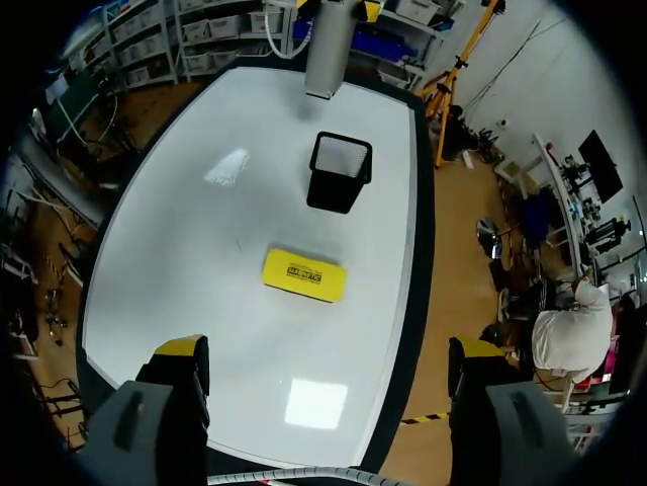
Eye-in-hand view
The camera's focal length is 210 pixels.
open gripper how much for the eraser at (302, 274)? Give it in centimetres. 5.0cm.
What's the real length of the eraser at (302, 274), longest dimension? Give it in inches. 4.3in.
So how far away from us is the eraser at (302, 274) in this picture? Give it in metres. 0.277m.
